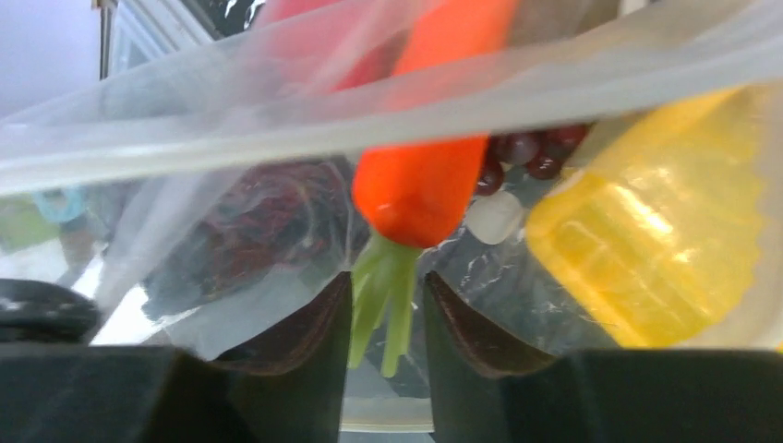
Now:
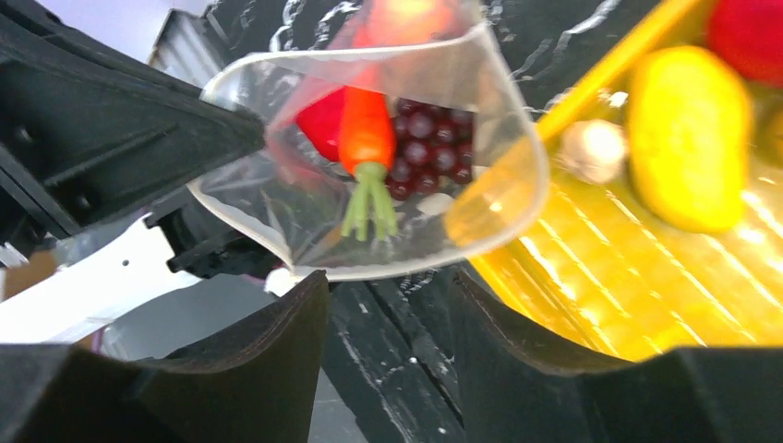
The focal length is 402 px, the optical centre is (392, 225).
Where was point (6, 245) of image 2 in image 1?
moved
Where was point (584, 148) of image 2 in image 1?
out of view
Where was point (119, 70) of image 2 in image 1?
moved
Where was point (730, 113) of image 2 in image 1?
out of view
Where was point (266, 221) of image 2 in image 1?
moved
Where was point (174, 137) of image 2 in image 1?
moved
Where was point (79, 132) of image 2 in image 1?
moved
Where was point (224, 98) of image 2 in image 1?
moved
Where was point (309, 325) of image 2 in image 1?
on the gripper
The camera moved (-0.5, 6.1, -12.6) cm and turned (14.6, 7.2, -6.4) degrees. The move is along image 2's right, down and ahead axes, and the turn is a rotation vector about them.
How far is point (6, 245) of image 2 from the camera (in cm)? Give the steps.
Match in image 1: it moved, so can't triangulate
Depth ≈ 13.9 cm
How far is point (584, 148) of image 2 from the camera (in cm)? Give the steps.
Match in image 1: out of view, so can't triangulate
Depth ≈ 27.4 cm
